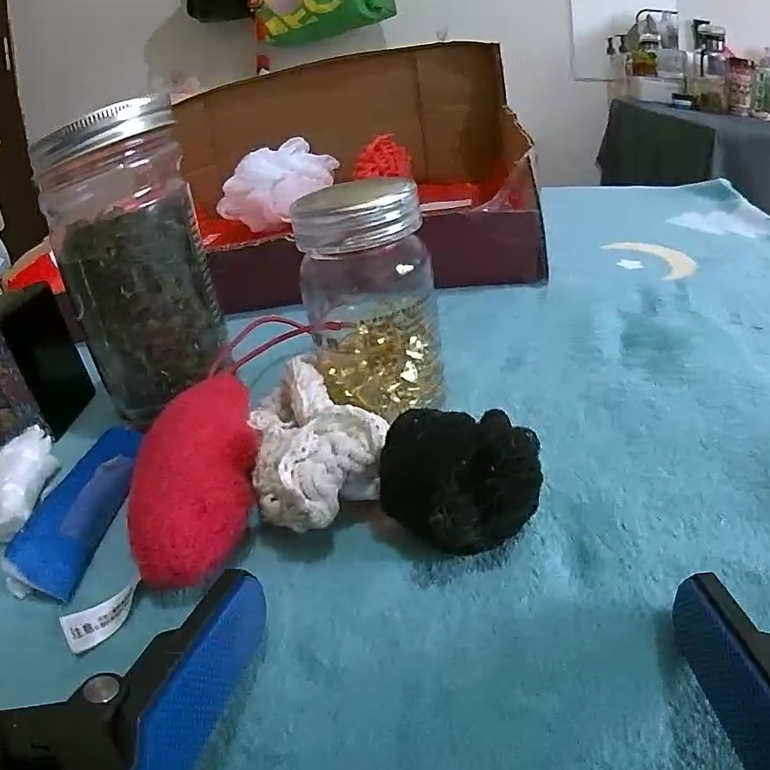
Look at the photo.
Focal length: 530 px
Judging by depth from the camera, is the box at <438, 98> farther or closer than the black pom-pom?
Farther
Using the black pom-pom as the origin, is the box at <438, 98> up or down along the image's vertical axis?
Up
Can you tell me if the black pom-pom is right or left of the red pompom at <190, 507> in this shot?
Right
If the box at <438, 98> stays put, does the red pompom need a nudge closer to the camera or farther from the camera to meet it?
Farther
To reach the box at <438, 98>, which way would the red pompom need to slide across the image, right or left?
Right
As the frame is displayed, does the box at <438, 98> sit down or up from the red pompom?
Up
